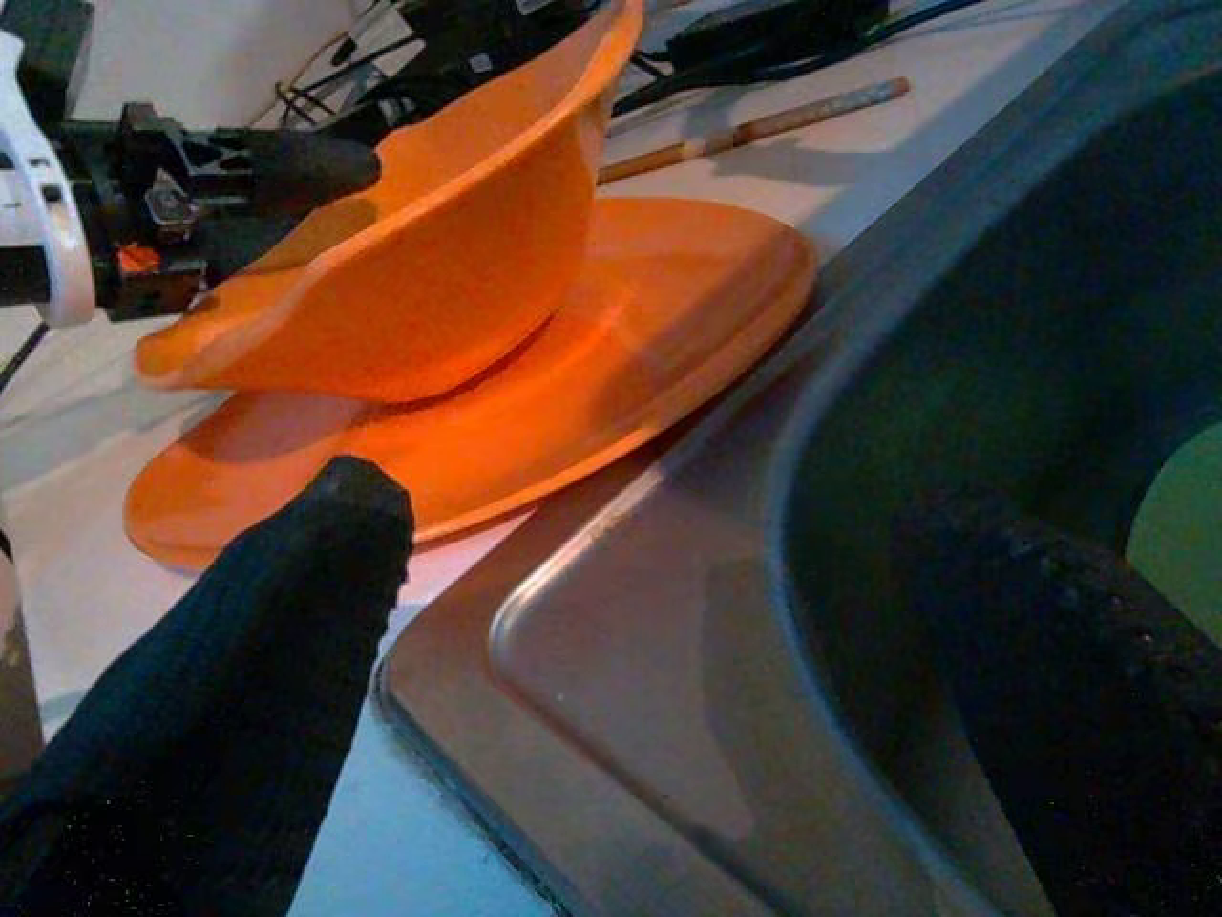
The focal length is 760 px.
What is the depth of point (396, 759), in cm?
15.0
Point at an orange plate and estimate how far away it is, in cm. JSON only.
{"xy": [690, 287], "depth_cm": 25.6}
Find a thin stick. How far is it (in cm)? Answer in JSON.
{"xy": [825, 109], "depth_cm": 36.6}
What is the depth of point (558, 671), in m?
0.149
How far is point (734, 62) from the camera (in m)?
0.469
